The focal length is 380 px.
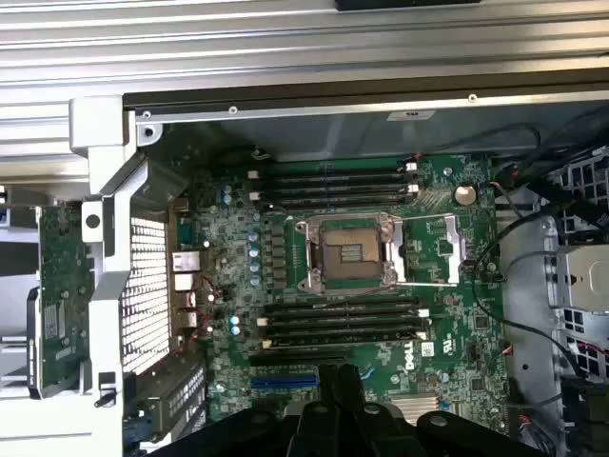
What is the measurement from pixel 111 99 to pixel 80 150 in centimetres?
3.6

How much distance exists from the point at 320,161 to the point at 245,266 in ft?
0.408

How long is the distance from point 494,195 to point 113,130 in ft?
1.089

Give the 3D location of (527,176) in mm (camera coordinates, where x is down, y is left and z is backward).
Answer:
(-56, -223, -369)

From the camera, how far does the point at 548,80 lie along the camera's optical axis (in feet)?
0.700

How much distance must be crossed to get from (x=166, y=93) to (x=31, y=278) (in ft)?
0.928

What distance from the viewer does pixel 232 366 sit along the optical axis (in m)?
0.355

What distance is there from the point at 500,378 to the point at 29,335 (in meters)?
0.414

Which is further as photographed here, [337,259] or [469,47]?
[469,47]

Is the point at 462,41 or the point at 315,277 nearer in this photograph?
the point at 315,277

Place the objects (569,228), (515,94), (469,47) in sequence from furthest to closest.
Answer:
(469,47)
(569,228)
(515,94)

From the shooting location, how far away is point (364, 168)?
360 mm

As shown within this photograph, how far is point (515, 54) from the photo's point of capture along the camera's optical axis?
38.7 centimetres

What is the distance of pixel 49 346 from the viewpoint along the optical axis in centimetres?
30.3

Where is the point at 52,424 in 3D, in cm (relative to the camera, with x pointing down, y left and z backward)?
(19.1, 25.0, -37.0)

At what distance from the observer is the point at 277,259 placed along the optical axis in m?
0.355

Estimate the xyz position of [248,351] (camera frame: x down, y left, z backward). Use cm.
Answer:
(11.3, 5.2, -35.5)

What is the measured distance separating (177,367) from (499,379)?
29.5 cm

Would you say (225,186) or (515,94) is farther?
(225,186)

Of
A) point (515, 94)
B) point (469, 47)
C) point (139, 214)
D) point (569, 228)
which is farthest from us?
point (469, 47)

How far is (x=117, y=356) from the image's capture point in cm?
20.7

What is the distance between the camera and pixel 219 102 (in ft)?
0.700

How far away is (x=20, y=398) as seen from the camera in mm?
373
